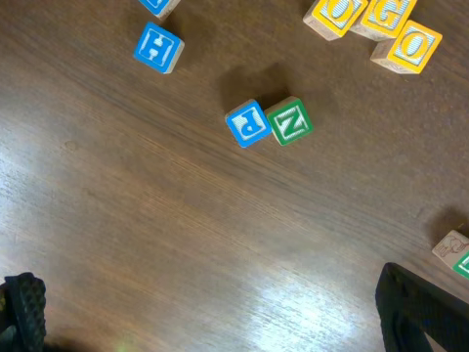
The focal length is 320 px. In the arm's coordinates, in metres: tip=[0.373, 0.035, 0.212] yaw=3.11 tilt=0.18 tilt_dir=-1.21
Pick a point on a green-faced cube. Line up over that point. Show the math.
Green-faced cube: at (288, 117)
Spot straight below the gripper: (216, 146)
Error right in the picture ~ 0.060 m
Error up in the picture ~ 0.032 m
Picture right, in the arm's axes = (cos(yaw), sin(yaw)) = (cos(3.11), sin(3.11)) = (-1.000, 0.032)
Picture up, in the arm's axes = (-sin(yaw), cos(yaw)) = (-0.032, -1.000)
Move = error right * picture right + error up * picture up = 0.060 * (-1.000, 0.032) + 0.032 * (-0.032, -1.000) = (-0.061, -0.030) m
New position = tip + move = (0.373, 0.035) + (-0.061, -0.030) = (0.312, 0.005) m
Length of the move = sqrt((-0.061)**2 + (-0.030)**2) = 0.068 m
Lined up before the move (within 0.02 m)? 0.068 >= 0.02, so no
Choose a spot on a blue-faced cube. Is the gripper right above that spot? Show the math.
Blue-faced cube: at (159, 47)
Spot straight below the gripper: (216, 146)
Error right in the picture ~ -0.047 m
Error up in the picture ~ 0.087 m
Picture right, in the arm's axes = (cos(yaw), sin(yaw)) = (cos(3.11), sin(3.11)) = (-1.000, 0.032)
Picture up, in the arm's axes = (-sin(yaw), cos(yaw)) = (-0.032, -1.000)
Move = error right * picture right + error up * picture up = -0.047 * (-1.000, 0.032) + 0.087 * (-0.032, -1.000) = (0.044, -0.089) m
New position = tip + move = (0.373, 0.035) + (0.044, -0.089) = (0.417, -0.054) m
Length of the move = sqrt(0.044**2 + (-0.089)**2) = 0.099 m
Lined up (within 0.02 m)? 0.099 >= 0.02, so no
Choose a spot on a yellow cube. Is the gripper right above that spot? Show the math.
Yellow cube: at (401, 54)
Spot straight below the gripper: (216, 146)
Error right in the picture ~ 0.141 m
Error up in the picture ~ 0.083 m
Picture right, in the arm's axes = (cos(yaw), sin(yaw)) = (cos(3.11), sin(3.11)) = (-1.000, 0.032)
Picture up, in the arm's axes = (-sin(yaw), cos(yaw)) = (-0.032, -1.000)
Move = error right * picture right + error up * picture up = 0.141 * (-1.000, 0.032) + 0.083 * (-0.032, -1.000) = (-0.144, -0.078) m
New position = tip + move = (0.373, 0.035) + (-0.144, -0.078) = (0.229, -0.043) m
Length of the move = sqrt((-0.144)**2 + (-0.078)**2) = 0.164 m
Lined up (within 0.02 m)? 0.164 >= 0.02, so no
